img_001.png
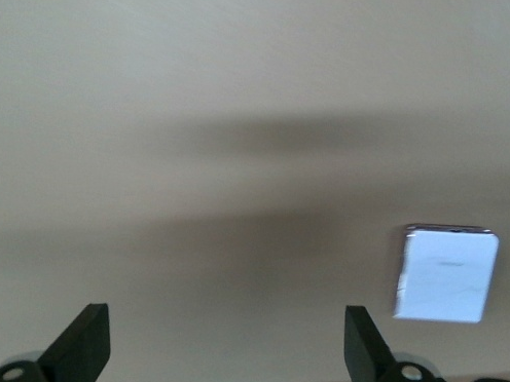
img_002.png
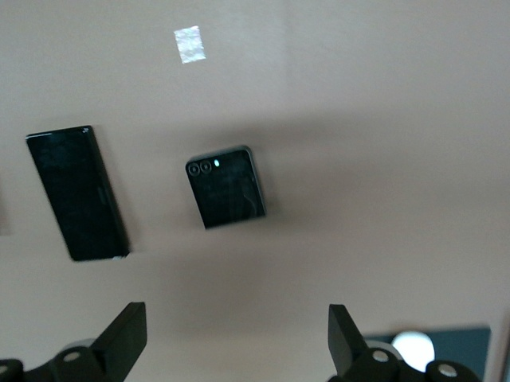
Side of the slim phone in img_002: left.
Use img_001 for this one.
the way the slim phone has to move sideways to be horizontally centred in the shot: left.
